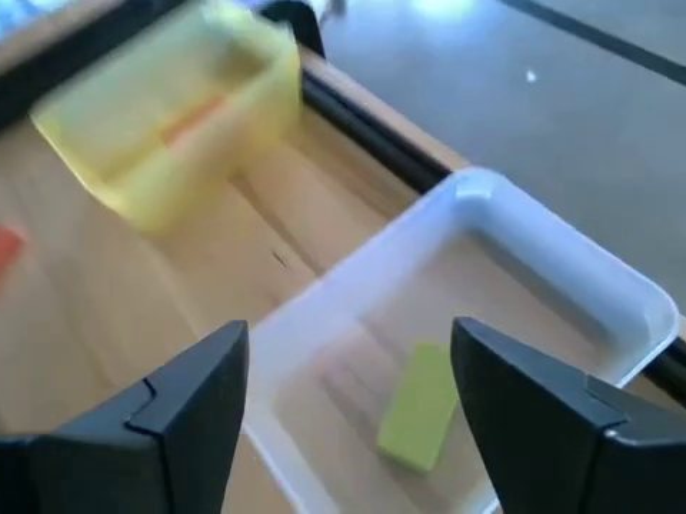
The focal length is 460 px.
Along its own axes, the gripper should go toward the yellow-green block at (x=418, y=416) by 4.6 cm to the right and 10.4 cm down.
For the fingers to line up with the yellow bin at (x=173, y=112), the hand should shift 13.8 cm to the left.
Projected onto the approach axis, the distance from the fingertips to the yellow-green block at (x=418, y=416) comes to 9.9 cm.
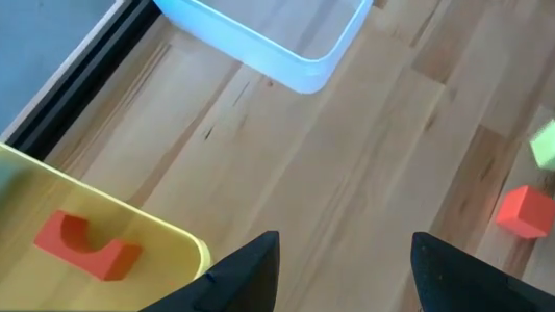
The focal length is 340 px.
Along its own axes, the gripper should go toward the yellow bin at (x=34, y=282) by 23.7 cm to the left and 10.3 cm down.
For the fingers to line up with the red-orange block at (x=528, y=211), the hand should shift 15.7 cm to the right.
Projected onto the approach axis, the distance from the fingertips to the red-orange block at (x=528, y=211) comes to 15.3 cm.
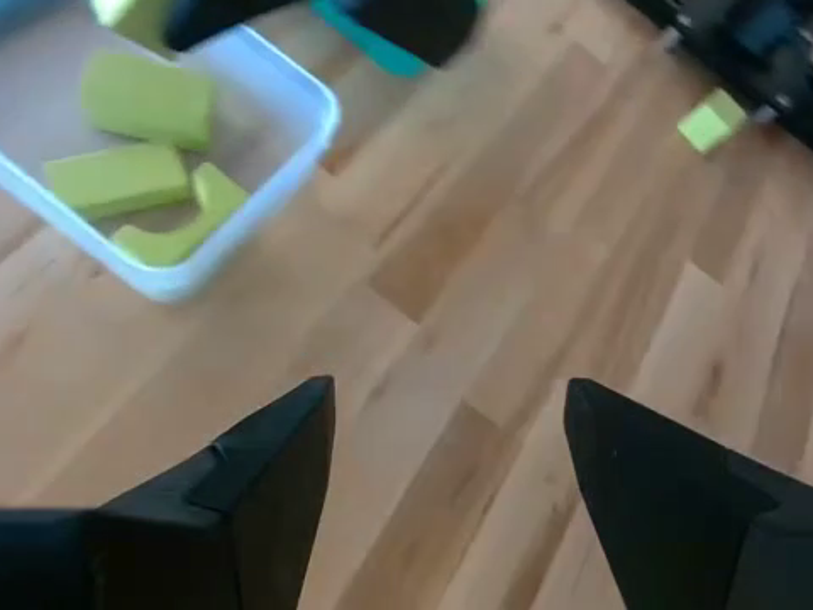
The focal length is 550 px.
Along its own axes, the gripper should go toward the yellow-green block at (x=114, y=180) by 15.7 cm to the left and 2.4 cm up.
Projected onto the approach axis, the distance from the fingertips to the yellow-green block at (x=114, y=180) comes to 17.8 cm.
